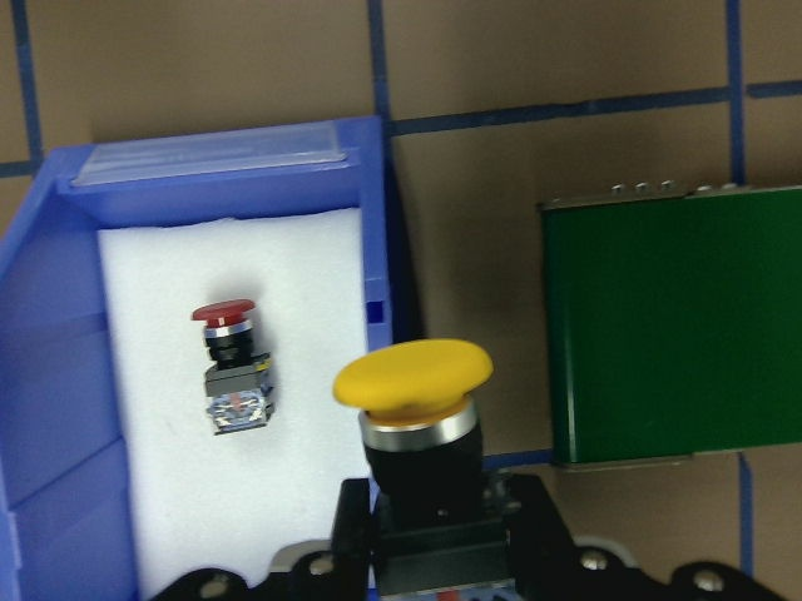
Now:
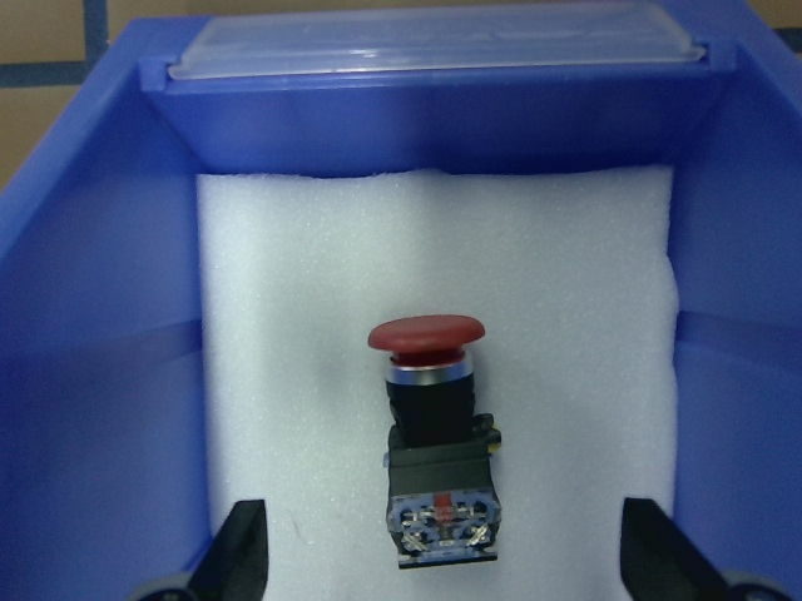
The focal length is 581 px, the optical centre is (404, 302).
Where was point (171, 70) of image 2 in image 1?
[72, 182]
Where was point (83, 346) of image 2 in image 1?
[35, 322]
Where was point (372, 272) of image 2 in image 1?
[201, 278]
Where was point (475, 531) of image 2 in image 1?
[253, 412]
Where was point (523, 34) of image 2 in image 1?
[258, 151]
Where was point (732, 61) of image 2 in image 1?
[358, 160]
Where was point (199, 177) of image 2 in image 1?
[98, 231]
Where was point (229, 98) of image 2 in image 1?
[106, 193]
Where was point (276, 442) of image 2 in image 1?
[153, 378]
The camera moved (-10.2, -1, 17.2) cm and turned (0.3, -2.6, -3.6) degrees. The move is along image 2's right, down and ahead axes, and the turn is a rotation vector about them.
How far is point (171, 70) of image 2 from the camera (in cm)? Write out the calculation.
Match in image 1: (72, 182)
Lens distortion: small
Without the rotation = (72, 182) rotated by (-0.3, 2.6, 3.6) degrees = (114, 169)
Disparity in y = 169 - 70 = 99 px
Pixels from centre = 169 - 302 = -133 px
Depth = (focal length × move down - pixels from centre × move ahead) / disparity = (581 × (-1) - (-133) × 17.2) / 99 = (-581 - (-2287.6)) / 99 = 1706.6 / 99 = 17.2 cm
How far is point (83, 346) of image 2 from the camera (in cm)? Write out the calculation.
Match in image 1: (35, 322)
Lens distortion: small
Without the rotation = (35, 322) rotated by (-0.3, 2.6, 3.6) degrees = (70, 303)
Disparity in y = 303 - 346 = -43 px
Pixels from centre = 303 - 302 = 1 px
Depth = (focal length × move down - pixels from centre × move ahead) / disparity = (581 × (-1) - 1 × 17.2) / (-43) = (-581 - 17.2) / (-43) = -598.2 / (-43) = 13.9 cm
